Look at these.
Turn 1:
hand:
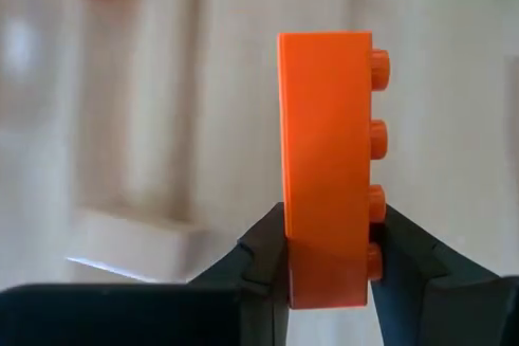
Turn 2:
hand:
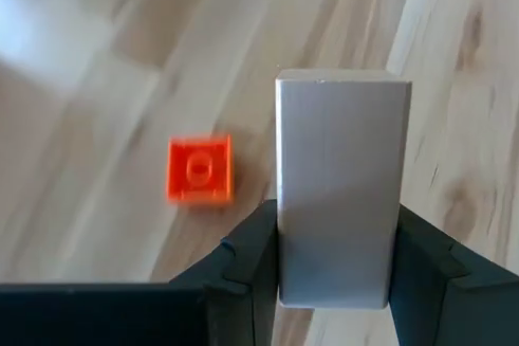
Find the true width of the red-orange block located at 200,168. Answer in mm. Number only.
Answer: 34
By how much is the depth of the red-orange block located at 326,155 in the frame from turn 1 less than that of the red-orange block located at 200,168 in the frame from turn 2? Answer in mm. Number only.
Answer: 100
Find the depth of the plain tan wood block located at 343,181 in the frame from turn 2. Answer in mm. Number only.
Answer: 81
